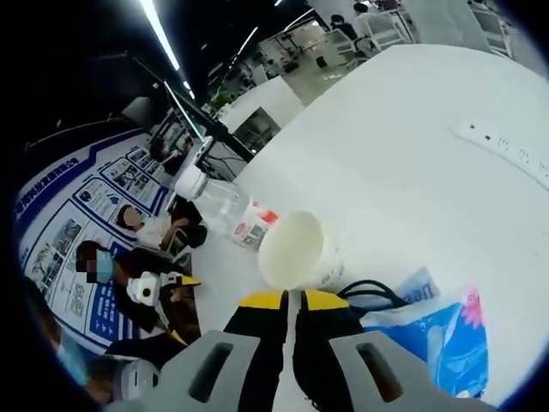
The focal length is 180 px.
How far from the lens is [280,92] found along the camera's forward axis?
65.52 inches

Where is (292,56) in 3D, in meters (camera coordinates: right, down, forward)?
(0.061, -4.295, 3.694)

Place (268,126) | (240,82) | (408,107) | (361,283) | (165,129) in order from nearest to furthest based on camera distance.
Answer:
(361,283), (408,107), (268,126), (165,129), (240,82)

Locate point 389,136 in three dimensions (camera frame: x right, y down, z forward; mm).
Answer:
(182, -138, 281)

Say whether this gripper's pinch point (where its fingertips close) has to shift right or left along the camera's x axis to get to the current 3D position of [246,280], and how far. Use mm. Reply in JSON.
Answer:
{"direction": "left", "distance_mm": 95}

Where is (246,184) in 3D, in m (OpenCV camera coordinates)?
(-0.131, -0.077, 0.528)

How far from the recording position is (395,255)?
7.36 inches

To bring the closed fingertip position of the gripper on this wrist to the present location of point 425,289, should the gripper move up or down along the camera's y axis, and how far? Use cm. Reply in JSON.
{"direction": "down", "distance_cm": 3.0}

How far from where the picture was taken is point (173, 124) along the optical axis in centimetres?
356.3

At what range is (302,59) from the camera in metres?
3.68

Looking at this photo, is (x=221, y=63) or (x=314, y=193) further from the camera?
(x=221, y=63)

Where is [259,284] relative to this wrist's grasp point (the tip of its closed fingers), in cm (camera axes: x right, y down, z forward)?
(-6.6, 7.4, 16.9)

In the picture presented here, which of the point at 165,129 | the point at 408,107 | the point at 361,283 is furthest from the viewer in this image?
the point at 165,129

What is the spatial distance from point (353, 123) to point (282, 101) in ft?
5.57

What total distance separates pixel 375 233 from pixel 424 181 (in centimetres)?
10.5

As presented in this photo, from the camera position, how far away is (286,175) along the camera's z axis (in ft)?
1.36

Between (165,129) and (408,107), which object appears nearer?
(408,107)

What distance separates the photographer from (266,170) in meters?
0.50

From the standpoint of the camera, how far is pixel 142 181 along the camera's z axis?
6.763 feet

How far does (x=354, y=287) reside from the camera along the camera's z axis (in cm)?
19.3

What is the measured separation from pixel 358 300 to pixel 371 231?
93 mm

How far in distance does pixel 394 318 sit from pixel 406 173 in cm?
19.8

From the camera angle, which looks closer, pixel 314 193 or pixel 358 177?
pixel 358 177

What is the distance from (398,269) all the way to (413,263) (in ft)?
0.06

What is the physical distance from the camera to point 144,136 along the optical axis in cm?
294.9

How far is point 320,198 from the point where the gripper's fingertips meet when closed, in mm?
204
